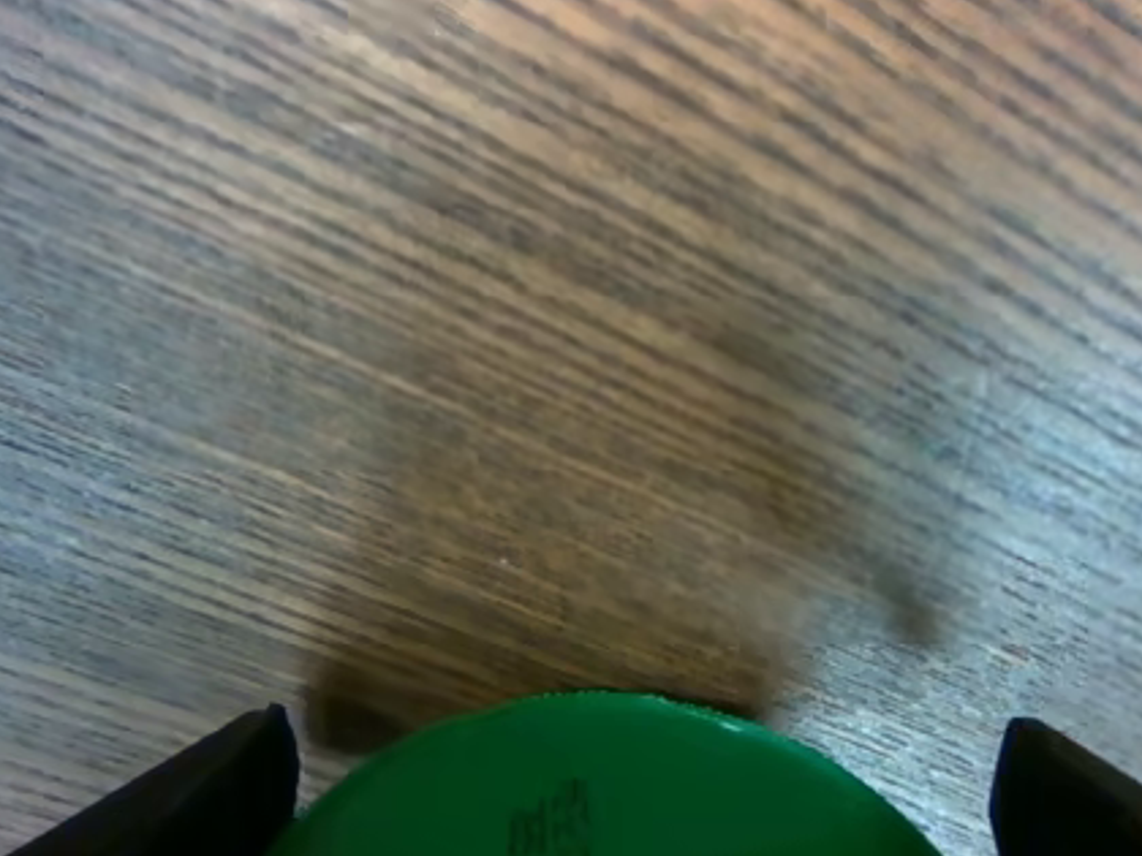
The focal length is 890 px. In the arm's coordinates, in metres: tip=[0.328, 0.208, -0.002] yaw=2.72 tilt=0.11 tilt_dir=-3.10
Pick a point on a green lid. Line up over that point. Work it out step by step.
Green lid: pixel (613, 808)
Going straight down, the gripper lands at: (642, 758)
Gap right in the image ~ -0.003 m
Gap up in the image ~ 0.002 m
Image right, in the arm's axes = (cos(yaw), sin(yaw)) = (cos(2.72), sin(2.72)) = (-0.912, 0.409)
Image up, in the arm's axes = (-sin(yaw), cos(yaw)) = (-0.409, -0.912)
Move = gap right * image right + gap up * image up = -0.003 * (-0.912, 0.409) + 0.002 * (-0.409, -0.912) = (0.002, -0.003) m
Target = tip + move = (0.328, 0.208) + (0.002, -0.003) = (0.330, 0.205) m
Length of the move = sqrt(0.002**2 + (-0.003)**2) = 0.004 m
Already lined up (within 0.02 m)? 0.004 < 0.02, so yes
